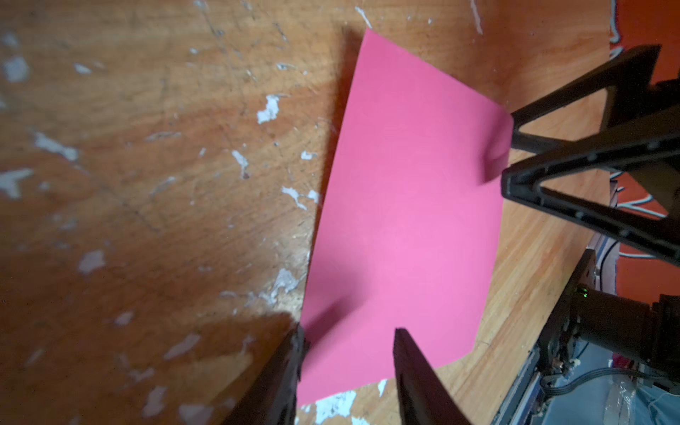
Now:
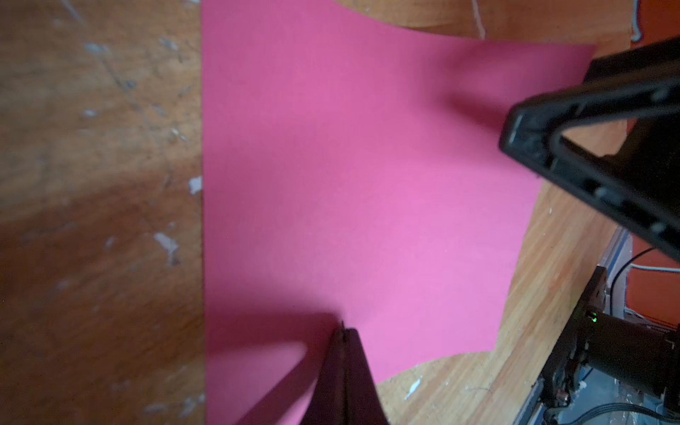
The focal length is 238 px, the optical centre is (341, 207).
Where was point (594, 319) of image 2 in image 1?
[585, 294]
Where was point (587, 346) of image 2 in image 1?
[579, 320]
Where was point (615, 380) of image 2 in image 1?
[605, 351]
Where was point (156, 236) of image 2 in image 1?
[233, 153]
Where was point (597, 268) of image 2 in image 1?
[586, 250]
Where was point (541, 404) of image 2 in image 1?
[538, 373]
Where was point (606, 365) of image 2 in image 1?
[596, 337]
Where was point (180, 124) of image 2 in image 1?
[252, 67]
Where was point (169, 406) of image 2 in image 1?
[238, 294]
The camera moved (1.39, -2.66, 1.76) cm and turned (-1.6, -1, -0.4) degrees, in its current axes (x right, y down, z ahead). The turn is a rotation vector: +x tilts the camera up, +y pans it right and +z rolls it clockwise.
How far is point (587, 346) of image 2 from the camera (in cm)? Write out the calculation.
Same point in image 1: (579, 320)
Lens distortion: small, but non-square pixels can throw off triangulation
Depth by eye ≈ 28.1 cm
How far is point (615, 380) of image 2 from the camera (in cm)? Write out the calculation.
Same point in image 1: (605, 351)
Lens distortion: small, but non-square pixels can throw off triangulation
Depth by eye ≈ 27.4 cm
